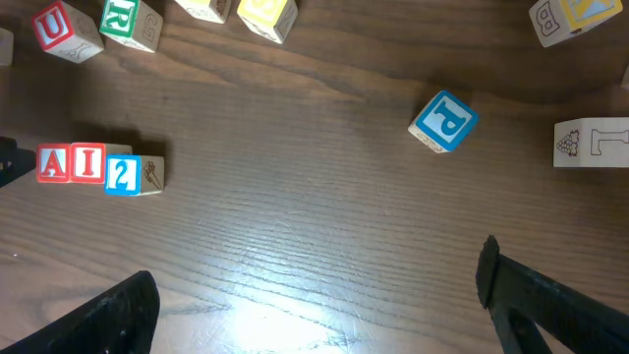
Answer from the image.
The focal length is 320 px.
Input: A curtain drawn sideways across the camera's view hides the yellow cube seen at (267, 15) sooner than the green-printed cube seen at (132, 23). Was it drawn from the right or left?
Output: right
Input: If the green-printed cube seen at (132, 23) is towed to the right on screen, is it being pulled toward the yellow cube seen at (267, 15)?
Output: yes
